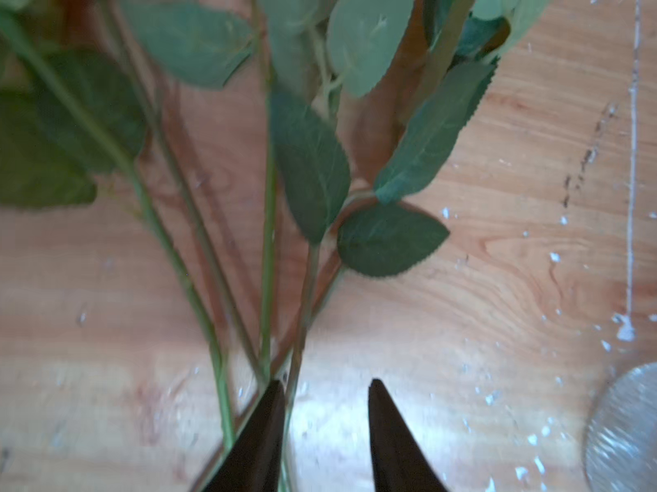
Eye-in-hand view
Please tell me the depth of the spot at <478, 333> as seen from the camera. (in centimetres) 14.3 centimetres.
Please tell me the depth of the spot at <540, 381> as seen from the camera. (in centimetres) 14.9 centimetres.
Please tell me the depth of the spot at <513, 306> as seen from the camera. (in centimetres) 14.5 centimetres.
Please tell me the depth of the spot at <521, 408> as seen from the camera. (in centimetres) 14.8 centimetres.
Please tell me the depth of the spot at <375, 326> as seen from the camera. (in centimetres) 13.6 centimetres.
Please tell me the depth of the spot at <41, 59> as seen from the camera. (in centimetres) 9.1 centimetres.
